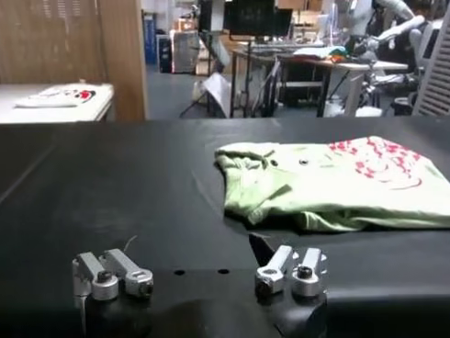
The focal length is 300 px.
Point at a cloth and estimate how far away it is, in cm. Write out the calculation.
Location: (354, 183)
Endpoints: (226, 188), (447, 181)
Size in the image = √((447 - 226)² + (188 - 181)²) = 221 px
Real size ≈ 31.0 cm
Depth = focal length · real size / size in the image = 300 · 31.0 / 221 = 42.1 cm
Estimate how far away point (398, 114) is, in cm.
297.6
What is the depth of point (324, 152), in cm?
49.4
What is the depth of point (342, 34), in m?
2.796
